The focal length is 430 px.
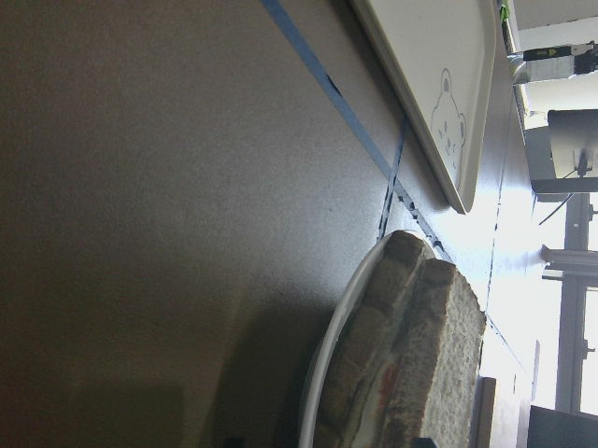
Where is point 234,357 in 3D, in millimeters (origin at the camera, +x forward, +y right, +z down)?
(175, -26, 53)

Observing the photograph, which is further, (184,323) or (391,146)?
(391,146)

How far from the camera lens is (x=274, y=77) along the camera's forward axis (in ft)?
0.622

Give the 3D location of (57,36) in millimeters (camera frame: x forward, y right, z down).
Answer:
(113, -63, -50)

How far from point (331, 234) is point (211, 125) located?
0.329 feet

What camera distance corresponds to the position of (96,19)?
122 mm

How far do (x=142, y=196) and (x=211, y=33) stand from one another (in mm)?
67

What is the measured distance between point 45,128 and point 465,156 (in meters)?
0.441

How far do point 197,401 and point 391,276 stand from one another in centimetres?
10.4

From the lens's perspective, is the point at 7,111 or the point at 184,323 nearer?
the point at 7,111

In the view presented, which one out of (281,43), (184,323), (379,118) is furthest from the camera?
(379,118)

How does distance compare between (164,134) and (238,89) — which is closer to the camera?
(164,134)

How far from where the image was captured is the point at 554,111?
100.2 centimetres

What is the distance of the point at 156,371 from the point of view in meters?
0.143

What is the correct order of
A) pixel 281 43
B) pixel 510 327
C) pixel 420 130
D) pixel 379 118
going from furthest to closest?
pixel 510 327 > pixel 420 130 > pixel 379 118 > pixel 281 43

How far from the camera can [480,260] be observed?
569 mm

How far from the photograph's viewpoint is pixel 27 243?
0.109 metres

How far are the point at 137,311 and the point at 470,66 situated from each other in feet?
1.526

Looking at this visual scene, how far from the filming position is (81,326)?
0.398 ft

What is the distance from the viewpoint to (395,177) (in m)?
0.311

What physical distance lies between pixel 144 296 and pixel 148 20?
0.087 meters

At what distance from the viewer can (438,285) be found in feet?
0.684

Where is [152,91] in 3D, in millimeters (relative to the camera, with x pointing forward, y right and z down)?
(138, -47, -43)
